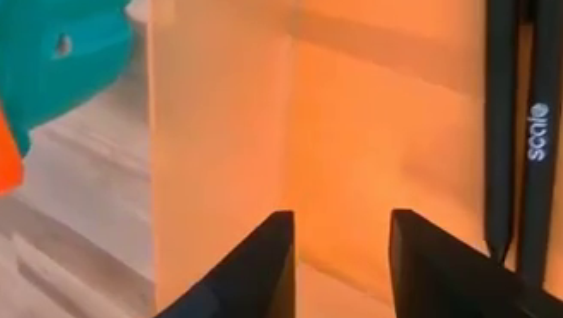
How far apart are the jaw tips and the orange tray @ (x=251, y=36)?
11.6 cm.

